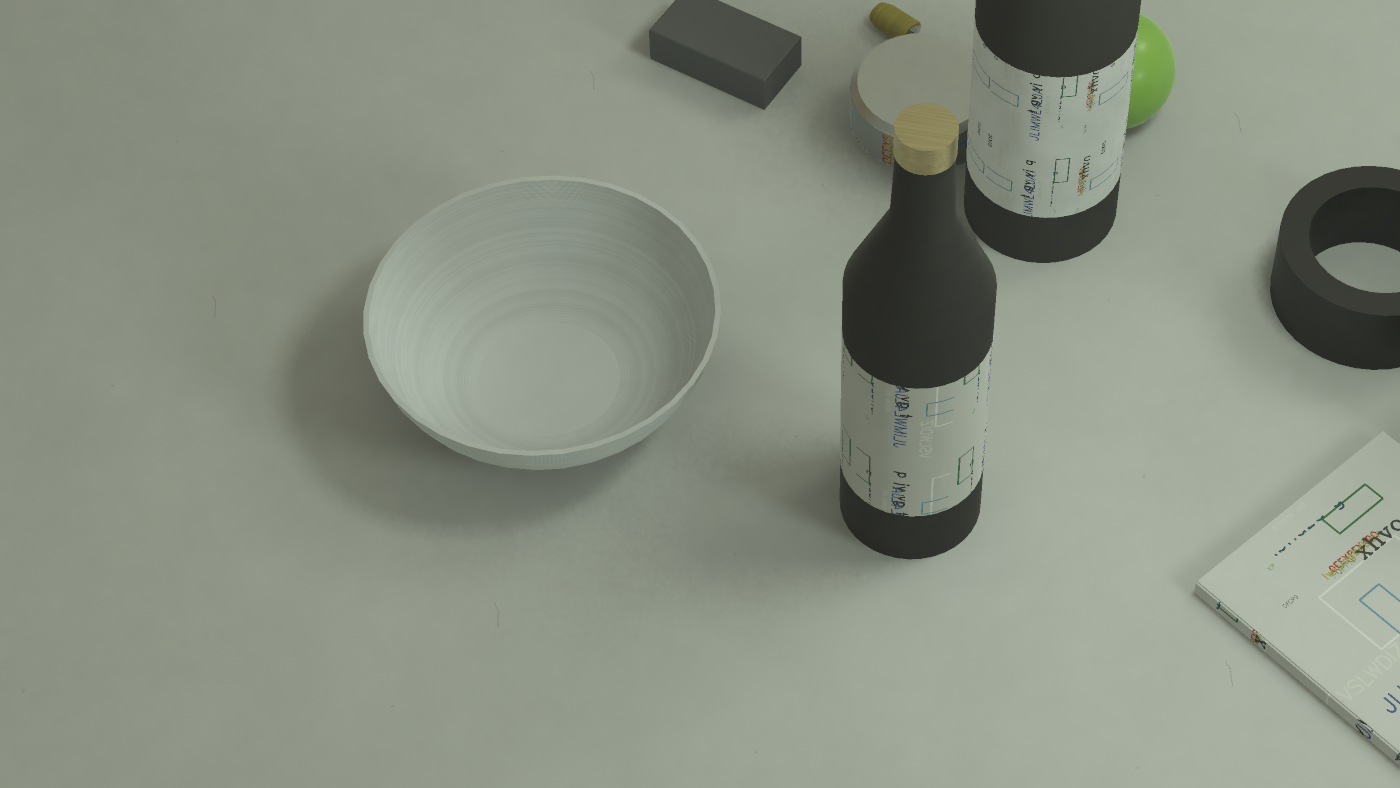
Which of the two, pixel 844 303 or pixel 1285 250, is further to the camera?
pixel 1285 250

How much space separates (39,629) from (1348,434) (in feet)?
2.334

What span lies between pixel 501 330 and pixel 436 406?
7.1 cm

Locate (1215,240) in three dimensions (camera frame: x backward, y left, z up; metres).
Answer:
(-1.832, -0.295, 0.088)

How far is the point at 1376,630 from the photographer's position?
165.9 cm

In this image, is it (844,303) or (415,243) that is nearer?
(844,303)

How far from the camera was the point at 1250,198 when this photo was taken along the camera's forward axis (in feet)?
6.071

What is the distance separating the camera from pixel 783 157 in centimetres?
187.9

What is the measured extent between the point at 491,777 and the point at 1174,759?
1.138ft

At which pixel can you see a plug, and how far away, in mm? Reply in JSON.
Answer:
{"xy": [894, 21], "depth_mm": 1923}

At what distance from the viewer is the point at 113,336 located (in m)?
1.812

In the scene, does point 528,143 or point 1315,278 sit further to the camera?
point 528,143

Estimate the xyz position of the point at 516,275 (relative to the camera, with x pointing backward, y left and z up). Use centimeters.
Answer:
(-180.9, 10.4, 6.7)

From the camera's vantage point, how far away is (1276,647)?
5.429 ft

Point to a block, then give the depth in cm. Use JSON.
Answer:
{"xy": [726, 49], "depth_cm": 189.7}

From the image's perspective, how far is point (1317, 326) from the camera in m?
1.763

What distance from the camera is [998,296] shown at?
1812 millimetres

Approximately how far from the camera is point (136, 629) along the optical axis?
5.550 ft

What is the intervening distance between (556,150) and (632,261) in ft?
0.404
